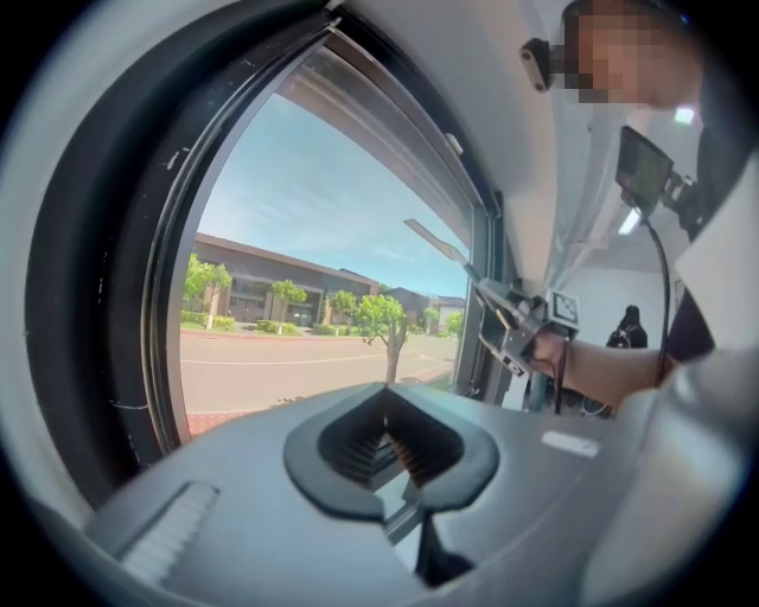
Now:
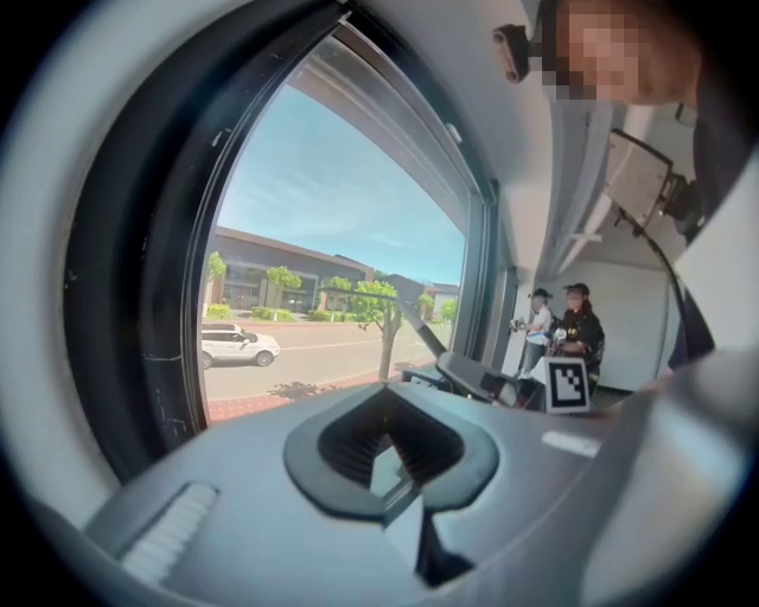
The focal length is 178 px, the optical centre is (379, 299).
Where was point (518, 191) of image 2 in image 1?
[522, 202]
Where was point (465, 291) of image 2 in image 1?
[471, 304]
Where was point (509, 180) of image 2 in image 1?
[513, 192]
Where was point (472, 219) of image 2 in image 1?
[476, 232]
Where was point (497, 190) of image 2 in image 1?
[501, 202]
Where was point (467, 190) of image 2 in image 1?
[471, 202]
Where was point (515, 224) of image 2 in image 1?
[519, 235]
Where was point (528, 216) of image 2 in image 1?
[531, 226]
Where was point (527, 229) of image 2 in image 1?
[531, 239]
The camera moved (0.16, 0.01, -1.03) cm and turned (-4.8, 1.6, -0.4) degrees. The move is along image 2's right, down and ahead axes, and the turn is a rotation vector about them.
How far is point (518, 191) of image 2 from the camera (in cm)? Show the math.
Match in image 1: (522, 202)
Lens distortion: too large to triangulate
Depth: about 66.4 cm
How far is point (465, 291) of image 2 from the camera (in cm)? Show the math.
Match in image 1: (471, 304)
Lens distortion: small
Without the rotation = (471, 304) rotated by (4.8, -1.6, 0.4) degrees = (465, 290)
Disparity in y = 290 - 291 = -1 px, too small to triangulate
Depth: about 68.4 cm
